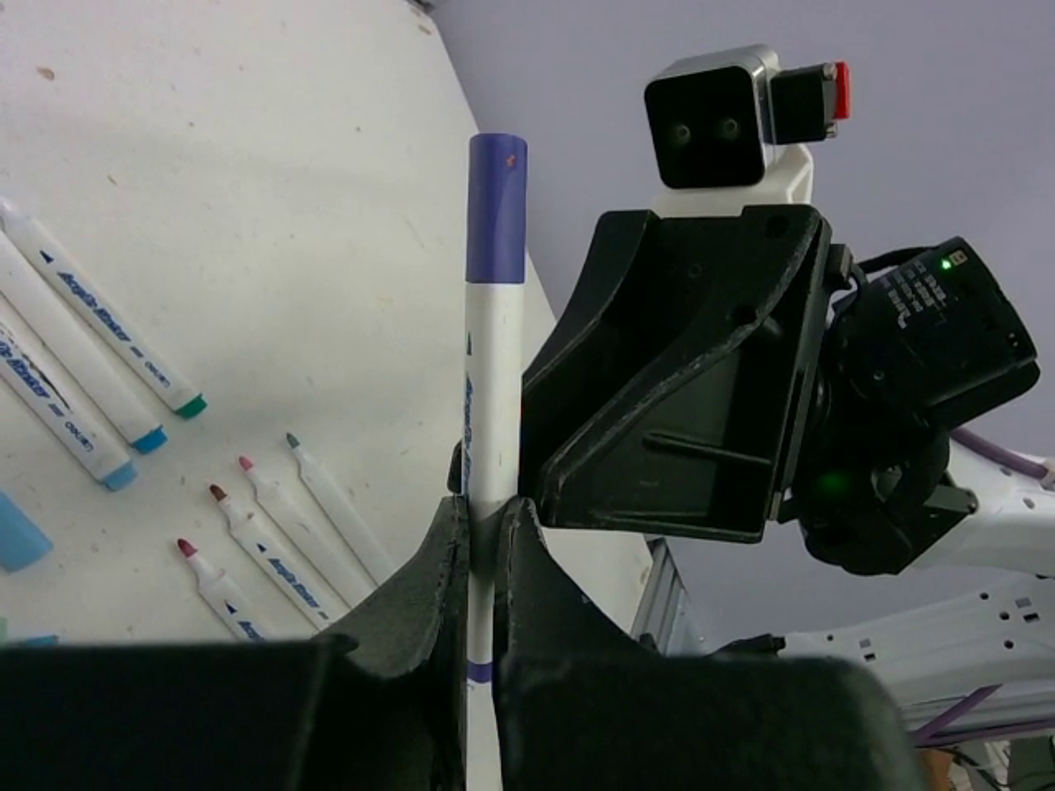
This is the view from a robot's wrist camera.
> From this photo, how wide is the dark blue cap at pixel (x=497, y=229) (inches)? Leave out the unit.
0.4
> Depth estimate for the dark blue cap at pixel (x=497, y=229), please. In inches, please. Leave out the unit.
4.8
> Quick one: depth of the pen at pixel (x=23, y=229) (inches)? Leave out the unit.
9.2
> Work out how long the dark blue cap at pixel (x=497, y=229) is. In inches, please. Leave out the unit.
1.1
